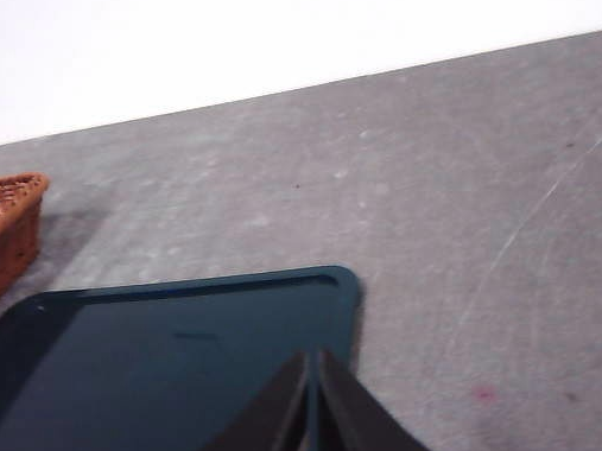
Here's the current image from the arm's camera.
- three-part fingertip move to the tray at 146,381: 9.5 cm left, 11.8 cm down and 15.4 cm forward
